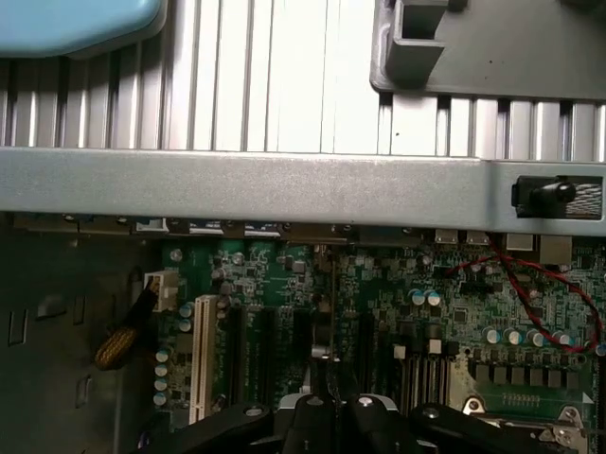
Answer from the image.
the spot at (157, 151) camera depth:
90 mm.
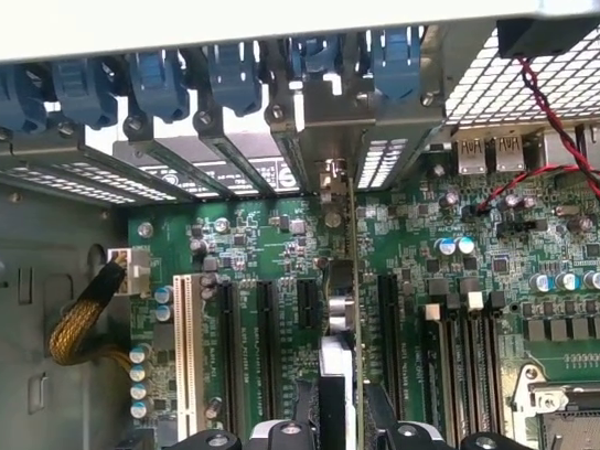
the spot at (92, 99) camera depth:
112 mm.
